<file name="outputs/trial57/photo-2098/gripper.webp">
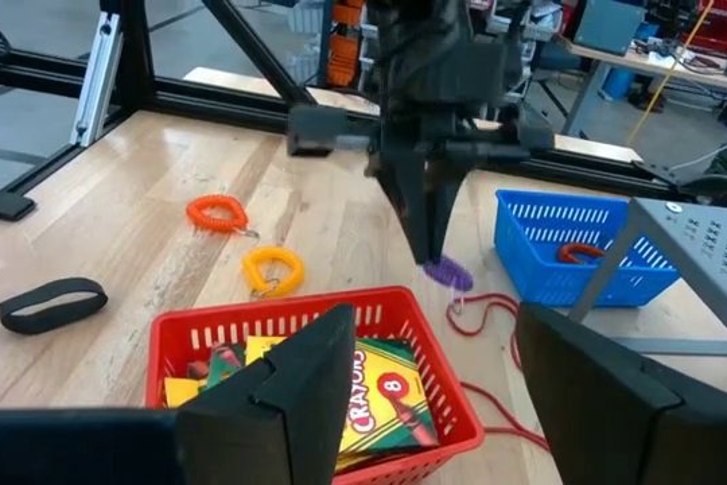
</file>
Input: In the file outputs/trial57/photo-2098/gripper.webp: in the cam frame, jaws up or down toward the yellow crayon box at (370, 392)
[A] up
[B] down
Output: [B]
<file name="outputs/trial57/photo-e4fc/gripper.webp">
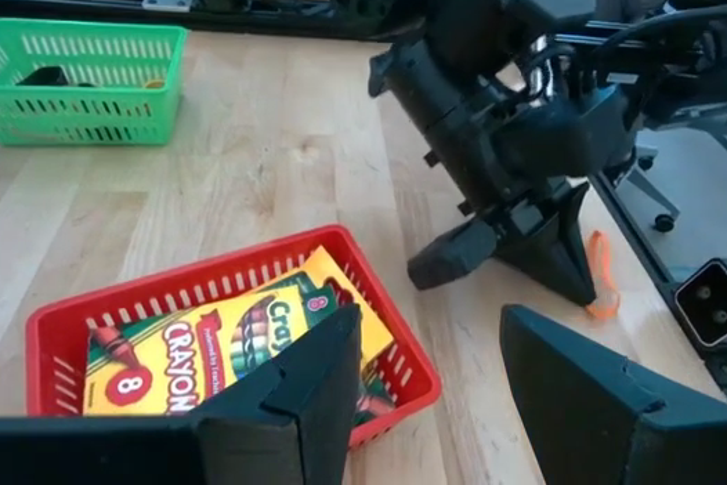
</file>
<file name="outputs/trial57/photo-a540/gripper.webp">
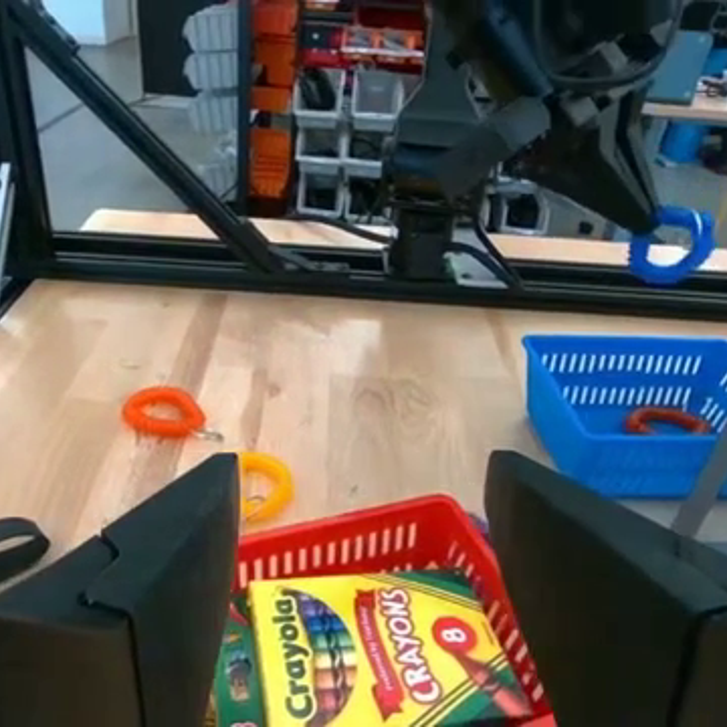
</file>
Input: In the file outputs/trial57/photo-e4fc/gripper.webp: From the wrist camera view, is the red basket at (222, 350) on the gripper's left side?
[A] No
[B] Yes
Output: [B]
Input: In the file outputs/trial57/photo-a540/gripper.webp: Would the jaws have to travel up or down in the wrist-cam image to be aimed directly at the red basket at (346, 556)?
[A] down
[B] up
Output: [A]
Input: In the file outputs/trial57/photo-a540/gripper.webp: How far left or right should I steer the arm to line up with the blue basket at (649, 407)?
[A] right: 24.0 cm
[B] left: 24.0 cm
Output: [A]
